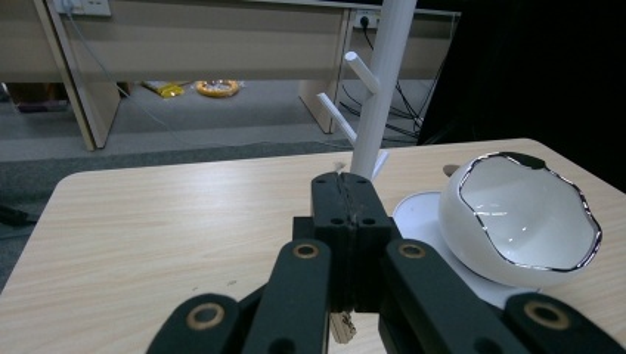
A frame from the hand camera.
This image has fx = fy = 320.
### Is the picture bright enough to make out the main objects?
Yes, the lighting is good enough to see the main objects clearly.

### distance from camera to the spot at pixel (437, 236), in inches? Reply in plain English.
The spot at pixel (437, 236) appears at a camera distance of 14.4 in.

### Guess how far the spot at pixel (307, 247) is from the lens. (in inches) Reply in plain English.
Looking through the camera, the spot at pixel (307, 247) is about 2.9 in away.

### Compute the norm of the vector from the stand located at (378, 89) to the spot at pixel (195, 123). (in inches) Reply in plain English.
Taking depth into account, the stand located at (378, 89) and the spot at pixel (195, 123) are 70.8 in apart.

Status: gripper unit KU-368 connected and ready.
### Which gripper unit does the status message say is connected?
KU-368

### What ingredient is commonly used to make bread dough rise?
Yeast

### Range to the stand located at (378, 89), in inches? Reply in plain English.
The range from the camera to the stand located at (378, 89) is 8.6 in.

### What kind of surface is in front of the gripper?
It is a light wood-look tabletop with rounded corners.

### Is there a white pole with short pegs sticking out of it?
Yes, there is.

